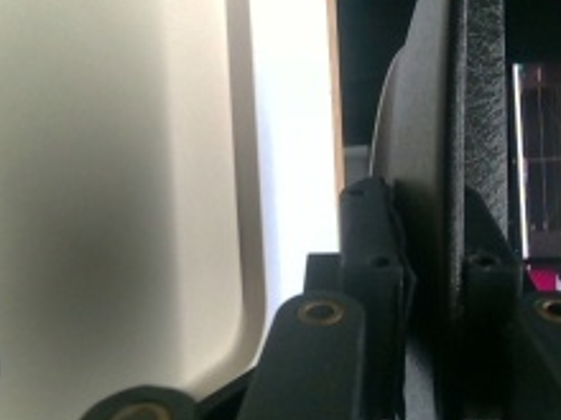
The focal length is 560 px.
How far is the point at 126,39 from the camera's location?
0.227 m

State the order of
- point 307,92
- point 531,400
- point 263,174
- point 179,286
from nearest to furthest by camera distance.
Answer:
1. point 531,400
2. point 179,286
3. point 263,174
4. point 307,92

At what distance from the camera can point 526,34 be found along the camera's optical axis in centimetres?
169.4

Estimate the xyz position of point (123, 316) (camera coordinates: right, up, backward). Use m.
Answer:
(-0.059, -0.041, -0.223)

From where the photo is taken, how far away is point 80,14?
0.672ft

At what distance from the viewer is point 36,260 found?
0.611 ft

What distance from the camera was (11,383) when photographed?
17.7 cm

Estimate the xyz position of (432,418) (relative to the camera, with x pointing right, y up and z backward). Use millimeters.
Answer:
(22, -30, -77)

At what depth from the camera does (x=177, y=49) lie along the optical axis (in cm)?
25.9

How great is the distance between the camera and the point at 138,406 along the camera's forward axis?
0.059 m

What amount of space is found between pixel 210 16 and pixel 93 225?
132 millimetres

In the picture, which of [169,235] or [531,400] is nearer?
[531,400]

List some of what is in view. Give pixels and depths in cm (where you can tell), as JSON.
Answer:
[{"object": "tray", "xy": [47, 138], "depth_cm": 19.1}, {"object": "plate", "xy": [470, 75]}]

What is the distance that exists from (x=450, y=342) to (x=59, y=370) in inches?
6.14

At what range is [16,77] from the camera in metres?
0.180

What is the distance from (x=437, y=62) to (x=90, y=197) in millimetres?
157

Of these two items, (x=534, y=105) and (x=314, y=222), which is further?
(x=534, y=105)
